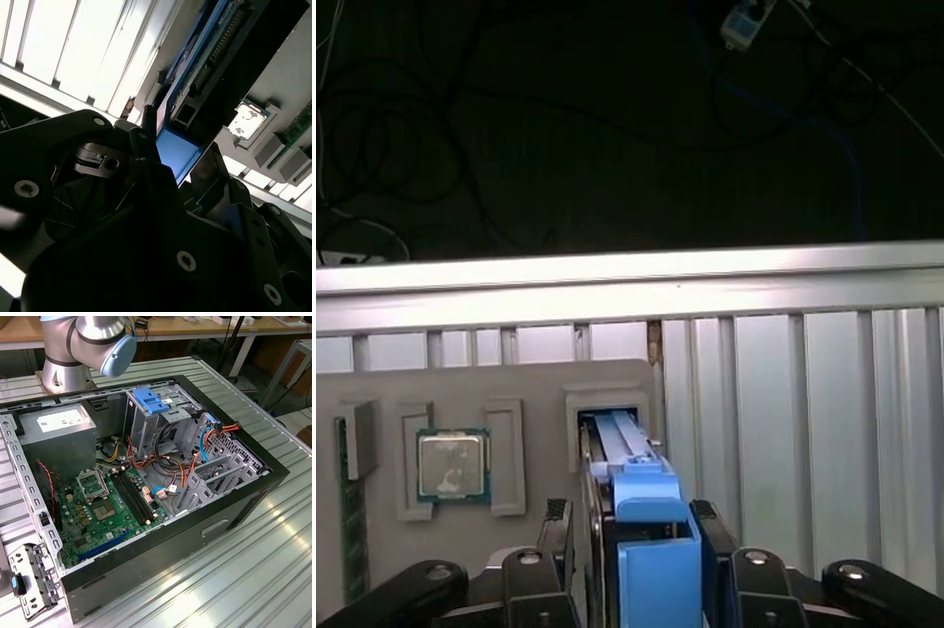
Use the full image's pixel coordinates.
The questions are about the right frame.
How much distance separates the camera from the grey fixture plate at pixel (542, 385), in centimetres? The depth is 27.2cm.
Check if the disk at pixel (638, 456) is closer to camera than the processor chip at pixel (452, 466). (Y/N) Y.
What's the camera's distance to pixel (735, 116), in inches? It's about 45.2in away.
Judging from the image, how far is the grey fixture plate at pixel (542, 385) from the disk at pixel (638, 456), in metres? Estimated: 0.119m.
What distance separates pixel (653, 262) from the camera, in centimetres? 28.6cm, roughly.
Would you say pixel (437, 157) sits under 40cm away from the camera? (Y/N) N.
